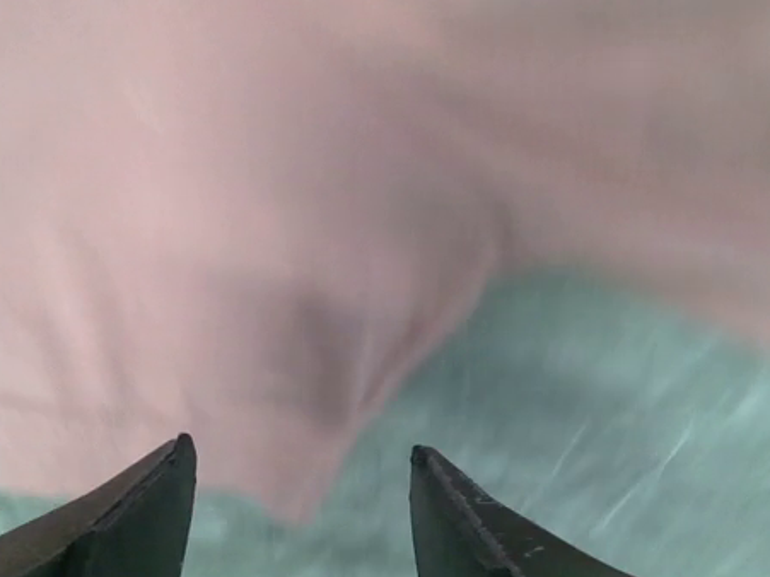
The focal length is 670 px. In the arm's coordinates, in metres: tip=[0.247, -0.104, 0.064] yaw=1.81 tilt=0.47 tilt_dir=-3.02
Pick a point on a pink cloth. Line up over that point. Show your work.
Pink cloth: at (115, 207)
Where the gripper would land: (298, 361)
Gap right in the image: about -0.049 m
Gap up in the image: about 0.046 m
Image right, in the arm's axes = (cos(yaw), sin(yaw)) = (cos(1.81), sin(1.81)) = (-0.237, 0.972)
Image up, in the arm's axes = (-sin(yaw), cos(yaw)) = (-0.972, -0.237)
Move = gap right * image right + gap up * image up = -0.049 * (-0.237, 0.972) + 0.046 * (-0.972, -0.237) = (-0.033, -0.059) m
New position = tip + move = (0.247, -0.104) + (-0.033, -0.059) = (0.214, -0.163) m
Distance to move = sqrt((-0.033)^2 + (-0.059)^2) = 0.068 m
Lined up before the move (within 0.02 m)? 0.068 >= 0.02, so no
